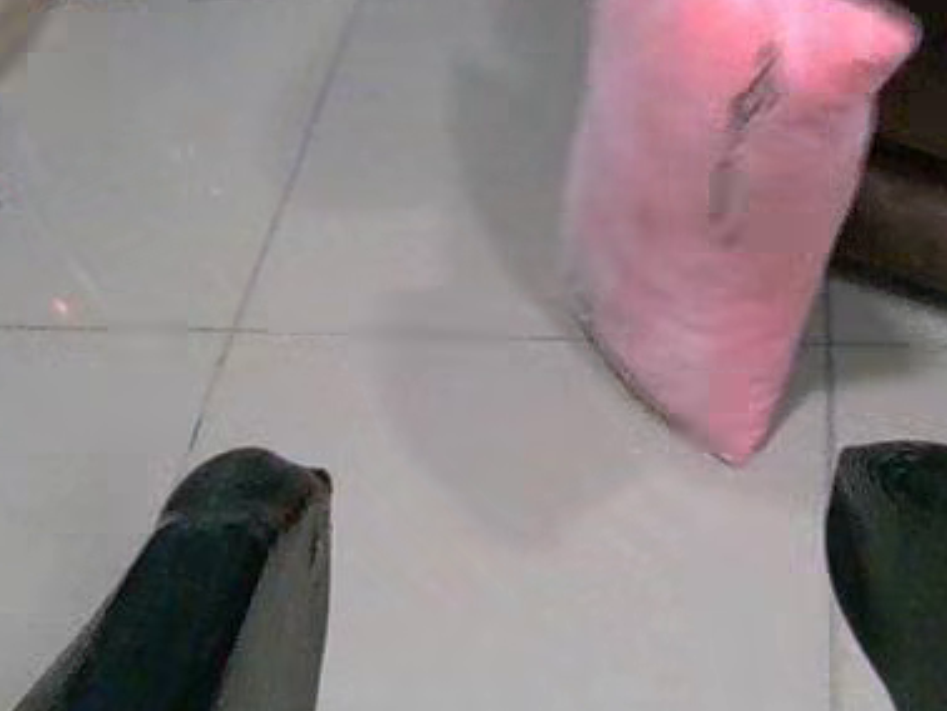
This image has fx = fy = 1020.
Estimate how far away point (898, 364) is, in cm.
83.6
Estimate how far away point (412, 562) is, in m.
0.818
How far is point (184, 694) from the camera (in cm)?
6.0
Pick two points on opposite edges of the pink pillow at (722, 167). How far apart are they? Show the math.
True span ≈ 19.7 cm
Edges: (584, 115), (845, 213)
Span in pixels = √((845 - 584)² + (213 - 115)²) = 279 px
